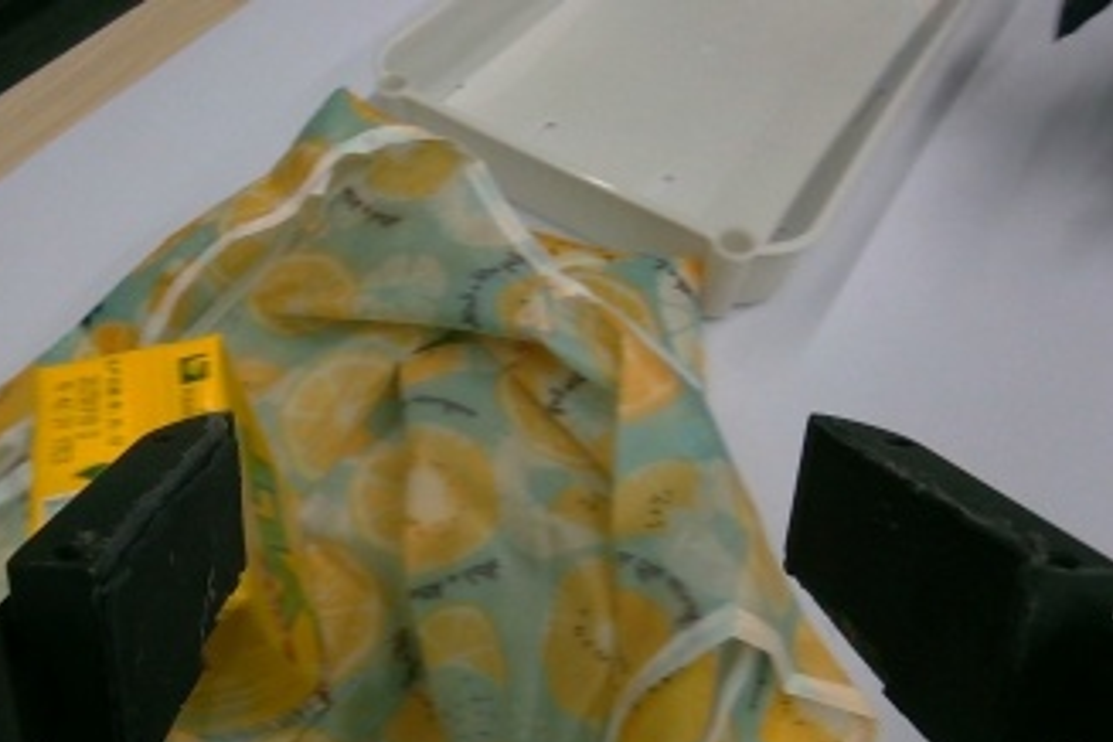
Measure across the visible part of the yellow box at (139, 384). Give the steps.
Actual size ≈ 4.4 cm
Endpoints: (32, 452), (217, 336)
Apparent size = √((217 - 32)² + (452 - 336)²) = 218 px
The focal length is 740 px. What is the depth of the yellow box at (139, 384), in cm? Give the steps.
Depth = focal length · actual size / apparent size = 740 · 4.4 / 218 = 14.9 cm
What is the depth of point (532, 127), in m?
0.357
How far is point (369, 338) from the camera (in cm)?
26.6
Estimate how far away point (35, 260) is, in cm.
32.6
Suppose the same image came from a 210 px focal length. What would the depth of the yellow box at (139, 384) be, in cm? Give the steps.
Depth = focal length · actual size / apparent size = 210 · 4.4 / 218 = 4.2 cm
